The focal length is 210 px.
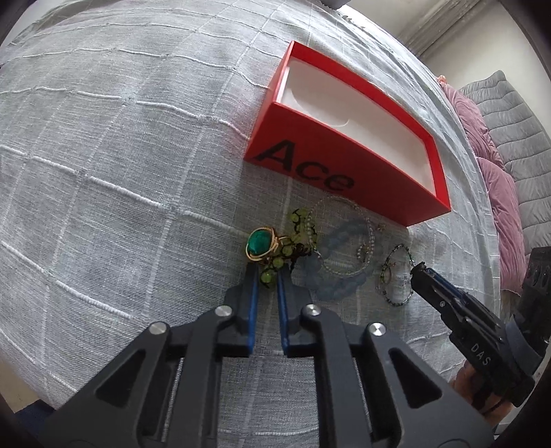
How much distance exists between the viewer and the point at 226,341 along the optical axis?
0.065m

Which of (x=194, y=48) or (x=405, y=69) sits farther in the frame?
(x=405, y=69)

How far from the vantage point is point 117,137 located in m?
0.113

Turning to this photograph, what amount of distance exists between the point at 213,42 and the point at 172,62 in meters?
0.065

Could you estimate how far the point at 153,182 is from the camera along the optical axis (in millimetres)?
116

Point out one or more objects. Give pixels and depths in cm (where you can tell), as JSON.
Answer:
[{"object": "clear bead bracelet", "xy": [344, 237]}, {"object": "green-stone gold ring", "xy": [260, 243]}, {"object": "red open box", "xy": [348, 172], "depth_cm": 13.0}, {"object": "blue chain bracelet", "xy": [339, 286]}, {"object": "thin beaded bracelet", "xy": [395, 275]}, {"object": "grey checked bedspread", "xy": [120, 155], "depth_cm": 11.1}]

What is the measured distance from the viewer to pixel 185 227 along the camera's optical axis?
0.384 feet

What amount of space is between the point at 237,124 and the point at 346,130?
0.263 feet

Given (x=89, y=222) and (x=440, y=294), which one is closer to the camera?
(x=89, y=222)

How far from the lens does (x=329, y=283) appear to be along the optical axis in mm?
140

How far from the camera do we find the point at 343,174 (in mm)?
134

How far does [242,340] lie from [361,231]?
133 millimetres

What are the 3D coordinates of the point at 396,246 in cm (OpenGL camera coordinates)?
(12.5, -2.8, -17.6)

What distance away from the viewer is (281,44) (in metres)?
0.213

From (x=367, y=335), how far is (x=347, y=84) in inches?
7.25

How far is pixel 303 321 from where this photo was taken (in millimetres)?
72

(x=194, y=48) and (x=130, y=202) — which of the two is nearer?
(x=130, y=202)

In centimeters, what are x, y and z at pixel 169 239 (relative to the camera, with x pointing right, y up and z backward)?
(-5.5, -1.3, -11.2)
